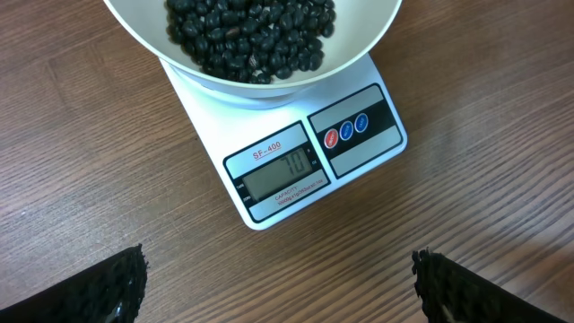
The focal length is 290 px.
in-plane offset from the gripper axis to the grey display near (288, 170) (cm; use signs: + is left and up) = [-0.1, -3.2]
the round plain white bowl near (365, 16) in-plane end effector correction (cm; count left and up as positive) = [-4.9, 7.4]
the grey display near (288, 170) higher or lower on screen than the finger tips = higher
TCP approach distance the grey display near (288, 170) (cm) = 12.8
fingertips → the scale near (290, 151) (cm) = 13.6
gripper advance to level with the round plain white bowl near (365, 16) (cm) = 13.3
